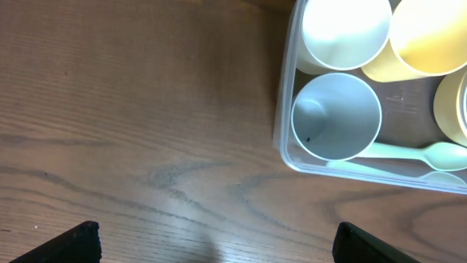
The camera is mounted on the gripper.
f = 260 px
If we only count the gripper's forward direction, how far is the yellow bowl at (449, 108) from the fingertips? -> Around 18.7 cm
How much do the fingers need to go left or right to get in line with the yellow bowl at (449, 108)? -> Right by 24.8 cm
